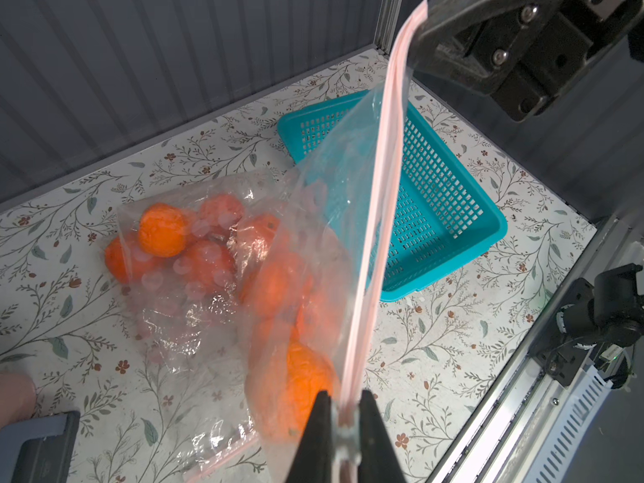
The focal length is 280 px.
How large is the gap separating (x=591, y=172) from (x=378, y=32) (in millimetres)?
645

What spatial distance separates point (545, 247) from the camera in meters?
0.536

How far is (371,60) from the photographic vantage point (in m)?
0.767

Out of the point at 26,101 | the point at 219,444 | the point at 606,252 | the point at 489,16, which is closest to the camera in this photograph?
the point at 489,16

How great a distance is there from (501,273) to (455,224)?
122 mm

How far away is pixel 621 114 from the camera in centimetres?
49.1

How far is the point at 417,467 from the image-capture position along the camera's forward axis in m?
0.370

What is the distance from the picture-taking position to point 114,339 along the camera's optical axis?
1.390 ft

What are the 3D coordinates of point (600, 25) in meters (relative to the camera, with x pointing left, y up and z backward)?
(-0.139, 0.101, -0.132)

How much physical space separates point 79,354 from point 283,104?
562 millimetres

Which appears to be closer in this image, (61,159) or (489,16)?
(489,16)

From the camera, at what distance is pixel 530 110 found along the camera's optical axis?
0.162 m

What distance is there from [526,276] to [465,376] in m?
0.226

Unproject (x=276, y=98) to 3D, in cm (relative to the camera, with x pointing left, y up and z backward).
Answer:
(10.2, 31.2, -67.2)

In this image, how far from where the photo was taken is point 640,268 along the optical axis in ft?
1.152

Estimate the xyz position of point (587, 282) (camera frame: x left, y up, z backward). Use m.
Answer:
(-0.500, -0.072, -0.494)

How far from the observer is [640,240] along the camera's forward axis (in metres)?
0.553

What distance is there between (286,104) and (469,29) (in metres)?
0.580

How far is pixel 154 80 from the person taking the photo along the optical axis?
1.799ft

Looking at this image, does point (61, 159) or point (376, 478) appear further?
point (61, 159)

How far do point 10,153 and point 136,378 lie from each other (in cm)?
40.1

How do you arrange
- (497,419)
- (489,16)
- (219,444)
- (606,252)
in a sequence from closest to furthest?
(489,16) → (219,444) → (497,419) → (606,252)

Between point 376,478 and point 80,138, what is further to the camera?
point 80,138
